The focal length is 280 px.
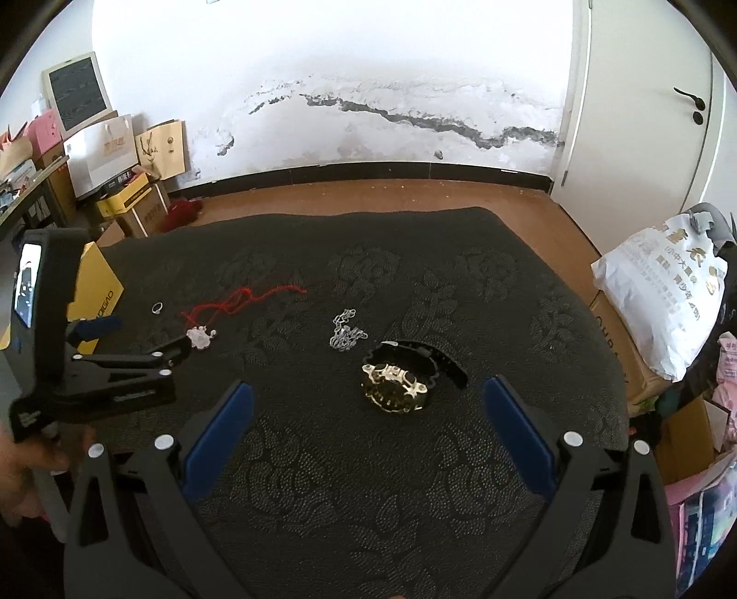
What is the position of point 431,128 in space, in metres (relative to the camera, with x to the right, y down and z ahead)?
(0.326, -0.926, 1.282)

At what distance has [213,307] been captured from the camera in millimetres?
316

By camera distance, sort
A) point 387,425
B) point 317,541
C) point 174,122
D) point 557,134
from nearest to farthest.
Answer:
point 317,541 → point 387,425 → point 174,122 → point 557,134

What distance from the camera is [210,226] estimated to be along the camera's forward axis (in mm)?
446

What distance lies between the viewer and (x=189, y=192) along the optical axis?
1482 millimetres

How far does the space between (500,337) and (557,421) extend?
0.11 meters

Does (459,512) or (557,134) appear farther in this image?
(557,134)

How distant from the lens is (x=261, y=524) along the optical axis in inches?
6.38

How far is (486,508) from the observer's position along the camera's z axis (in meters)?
0.17

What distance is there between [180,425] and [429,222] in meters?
0.43

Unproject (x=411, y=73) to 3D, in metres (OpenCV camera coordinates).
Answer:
(0.205, -1.136, 1.052)

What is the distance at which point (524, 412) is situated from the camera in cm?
7.7

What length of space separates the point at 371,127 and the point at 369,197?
396 mm

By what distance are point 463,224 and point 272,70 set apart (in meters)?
1.36

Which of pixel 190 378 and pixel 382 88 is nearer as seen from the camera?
pixel 190 378

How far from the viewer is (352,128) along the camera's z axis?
1290 mm

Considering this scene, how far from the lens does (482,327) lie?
11.30 inches
